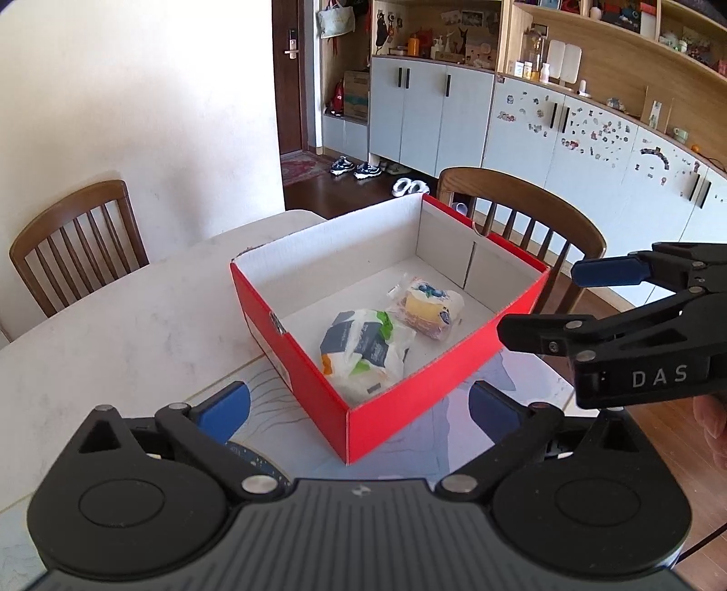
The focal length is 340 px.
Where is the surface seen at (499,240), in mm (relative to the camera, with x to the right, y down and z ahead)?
(164, -73, 373)

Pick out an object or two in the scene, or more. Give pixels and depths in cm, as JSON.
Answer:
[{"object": "red box", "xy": [409, 400], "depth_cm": 26.8}, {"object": "table", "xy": [136, 309], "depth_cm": 42.0}]

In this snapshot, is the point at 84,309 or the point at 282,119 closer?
the point at 84,309

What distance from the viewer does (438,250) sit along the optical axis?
469 mm

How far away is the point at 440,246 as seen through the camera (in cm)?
46.3

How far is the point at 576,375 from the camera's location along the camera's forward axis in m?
0.091

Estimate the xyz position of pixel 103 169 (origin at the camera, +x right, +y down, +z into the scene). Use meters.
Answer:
(-0.804, -0.418, 0.782)

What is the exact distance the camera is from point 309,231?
0.370m

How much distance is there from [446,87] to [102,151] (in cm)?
183.1

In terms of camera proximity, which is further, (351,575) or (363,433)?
(363,433)

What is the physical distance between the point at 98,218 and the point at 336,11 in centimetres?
248.2

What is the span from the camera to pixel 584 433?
0.246 ft

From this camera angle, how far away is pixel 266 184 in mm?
1256

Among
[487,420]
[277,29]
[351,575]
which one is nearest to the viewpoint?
[351,575]

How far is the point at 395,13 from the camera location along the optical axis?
1801 mm

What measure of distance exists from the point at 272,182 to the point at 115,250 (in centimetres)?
66.0

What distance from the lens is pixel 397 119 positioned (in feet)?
6.956

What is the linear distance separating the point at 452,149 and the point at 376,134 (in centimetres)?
68.5
